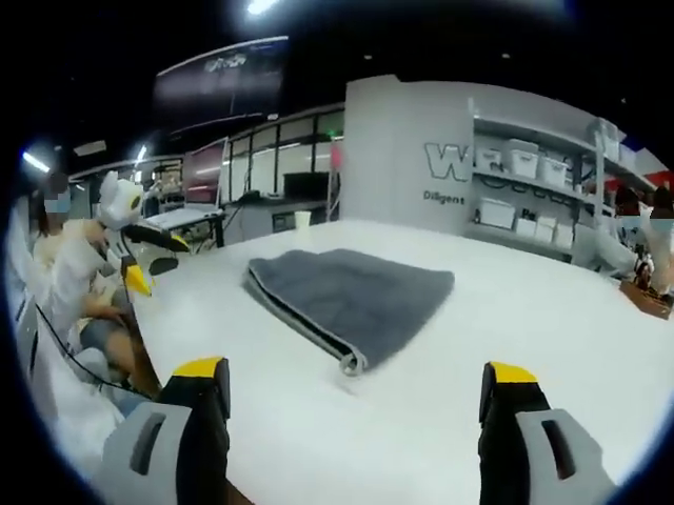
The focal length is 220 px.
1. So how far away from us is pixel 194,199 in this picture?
About 68.1 cm
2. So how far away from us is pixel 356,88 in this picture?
About 241.6 cm
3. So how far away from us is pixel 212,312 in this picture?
About 32.6 cm
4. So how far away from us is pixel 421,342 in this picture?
About 29.4 cm
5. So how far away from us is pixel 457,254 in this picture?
About 73.6 cm
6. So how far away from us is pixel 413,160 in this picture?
About 254.9 cm
